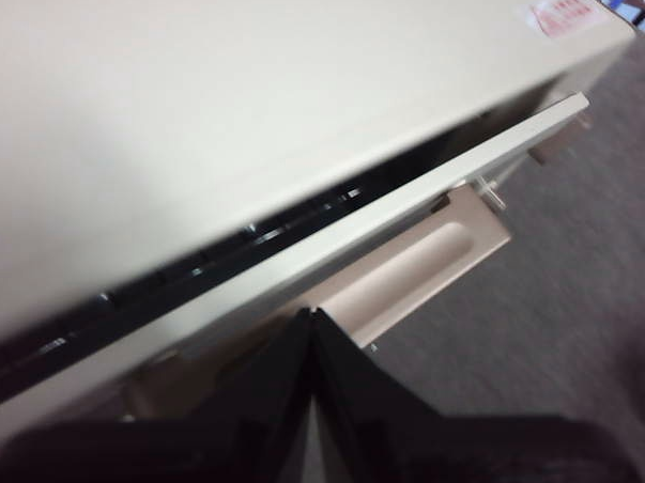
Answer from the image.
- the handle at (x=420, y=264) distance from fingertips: 5.2cm
